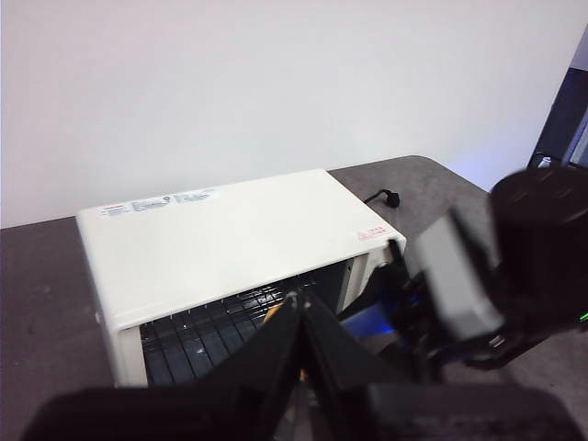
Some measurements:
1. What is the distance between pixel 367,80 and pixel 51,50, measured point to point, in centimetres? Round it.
Approx. 60 cm
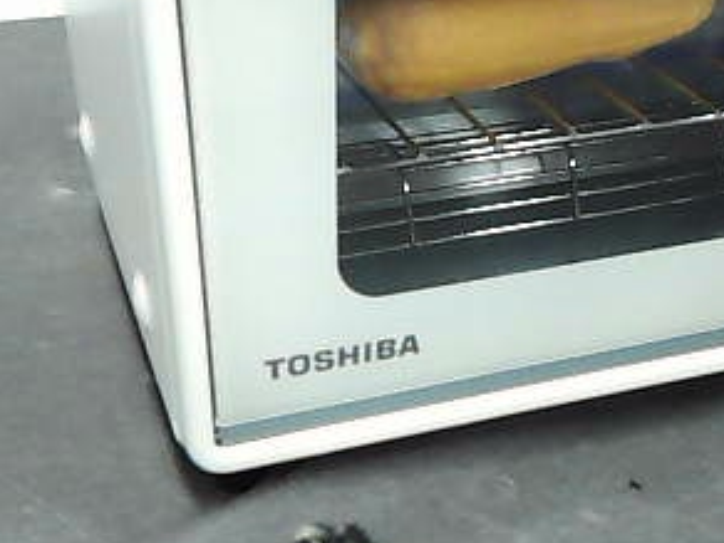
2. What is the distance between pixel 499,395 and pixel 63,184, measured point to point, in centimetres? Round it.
Approx. 26 cm
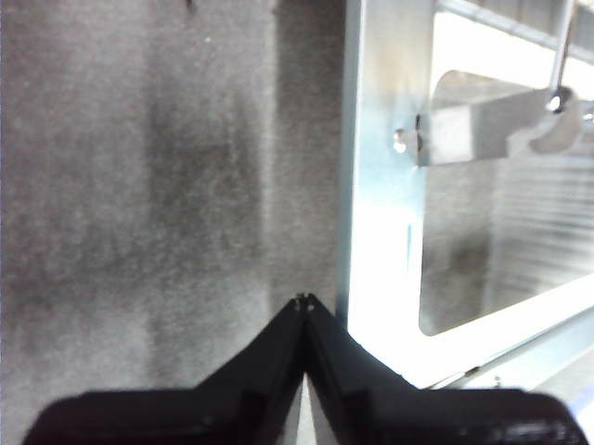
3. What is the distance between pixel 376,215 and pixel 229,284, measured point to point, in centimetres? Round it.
Approx. 6 cm
